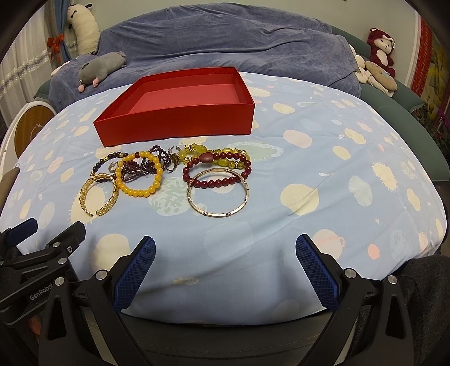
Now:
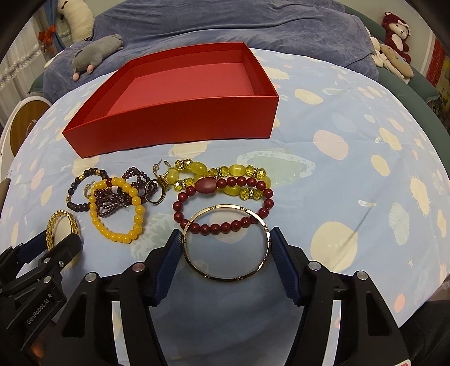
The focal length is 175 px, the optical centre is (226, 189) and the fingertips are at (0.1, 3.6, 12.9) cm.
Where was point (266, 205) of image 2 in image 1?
[246, 170]
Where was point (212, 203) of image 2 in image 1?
[210, 168]
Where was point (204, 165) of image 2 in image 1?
[205, 146]
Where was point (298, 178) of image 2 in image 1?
[270, 157]
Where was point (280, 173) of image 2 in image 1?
[257, 154]
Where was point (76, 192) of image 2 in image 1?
[100, 169]
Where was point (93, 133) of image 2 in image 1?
[118, 126]
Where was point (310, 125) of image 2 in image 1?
[281, 126]
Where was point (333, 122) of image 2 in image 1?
[301, 124]
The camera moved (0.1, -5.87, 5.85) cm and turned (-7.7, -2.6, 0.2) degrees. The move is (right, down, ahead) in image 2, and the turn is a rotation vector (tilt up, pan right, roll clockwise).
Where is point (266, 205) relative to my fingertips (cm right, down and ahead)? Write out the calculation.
Match in image 1: (246, 170)
Lens distortion: small
Corrected for the turn = (246, 170) rotated by (7.7, 2.6, -0.2) degrees = (255, 145)
Parallax in y = 145 − 205 = -60 px
Pixels from centre = 145 − 189 = -44 px
Depth = (focal length × move down − pixels from centre × move ahead) ÷ parallax = (175 × (-5.87) − (-44) × 5.85) ÷ (-60) = (-1027.25 − (-257.4)) ÷ (-60) = -769.85 ÷ (-60) = 12.8 cm
Right of the camera ≈ 3.1 cm
Down from the camera ≈ 1.2 cm
Offset = (right, down, depth) − fingertips = (3.1, 1.2, 12.8) − (0.1, 3.6, 12.9) = (3.0, -2.4, -0.1) cm
If I closed now, would that point be between the fingertips? no
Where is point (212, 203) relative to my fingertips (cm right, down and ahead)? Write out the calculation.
Match in image 1: (210, 168)
Lens distortion: small
Corrected for the turn = (210, 168) rotated by (7.7, 2.6, -0.2) degrees = (218, 144)
Parallax in y = 144 − 203 = -59 px
Pixels from centre = 144 − 189 = -45 px
Depth = (focal length × move down − pixels from centre × move ahead) ÷ parallax = (175 × (-5.87) − (-45) × 5.85) ÷ (-59) = (-1027.25 − (-263.25)) ÷ (-59) = -764 ÷ (-59) = 12.9 cm
Right of the camera = (x − centre x) × depth ÷ focal length = (212 − 226) × 12.9 ÷ 175 = -1.0 cm
Down from the camera = (y − centre y) × depth ÷ focal length = (203 − 189) × 12.9 ÷ 175 = 1.0 cm
Offset = (right, down, depth) − fingertips = (-1.0, 1.0, 12.9) − (0.1, 3.6, 12.9) = (-1.1, -2.6, 0.0) cm
If I closed now, would that point be between the fingertips? no
